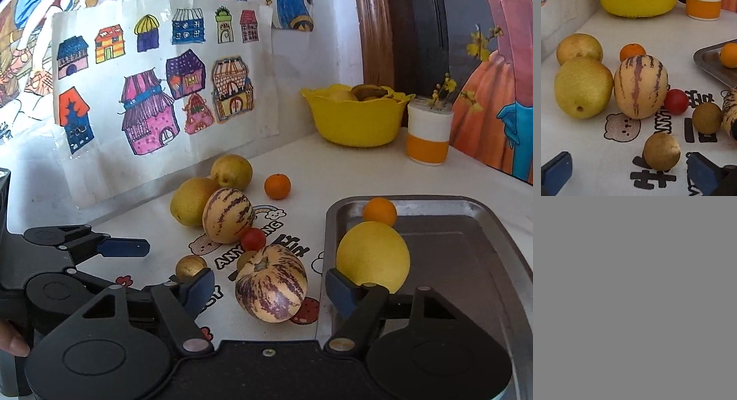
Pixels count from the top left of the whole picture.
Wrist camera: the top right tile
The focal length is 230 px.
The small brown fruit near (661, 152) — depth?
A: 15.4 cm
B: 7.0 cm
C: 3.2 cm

A

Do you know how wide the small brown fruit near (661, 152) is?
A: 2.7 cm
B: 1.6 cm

A

